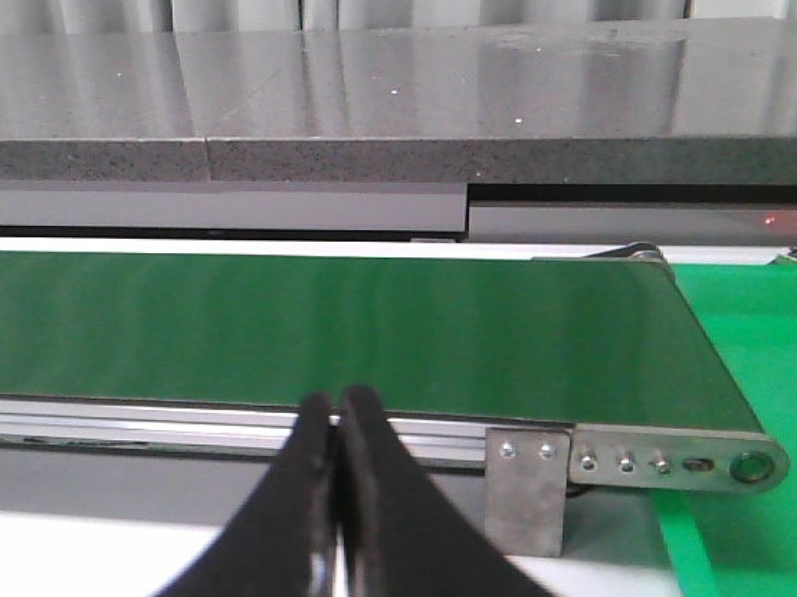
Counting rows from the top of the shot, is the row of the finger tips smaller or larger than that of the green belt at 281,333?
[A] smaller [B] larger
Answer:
B
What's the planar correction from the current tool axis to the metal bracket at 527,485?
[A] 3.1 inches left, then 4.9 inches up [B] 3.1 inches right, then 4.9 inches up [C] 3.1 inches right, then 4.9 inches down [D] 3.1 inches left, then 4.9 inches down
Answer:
C
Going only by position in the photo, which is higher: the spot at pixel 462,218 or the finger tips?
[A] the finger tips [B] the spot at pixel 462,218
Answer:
B
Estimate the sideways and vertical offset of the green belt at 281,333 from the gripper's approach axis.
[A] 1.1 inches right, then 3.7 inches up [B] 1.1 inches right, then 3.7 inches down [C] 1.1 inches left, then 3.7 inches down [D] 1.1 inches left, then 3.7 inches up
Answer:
C
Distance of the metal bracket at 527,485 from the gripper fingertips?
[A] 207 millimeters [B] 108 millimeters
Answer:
A
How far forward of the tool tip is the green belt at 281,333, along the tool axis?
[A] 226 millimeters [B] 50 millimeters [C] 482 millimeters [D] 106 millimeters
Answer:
A
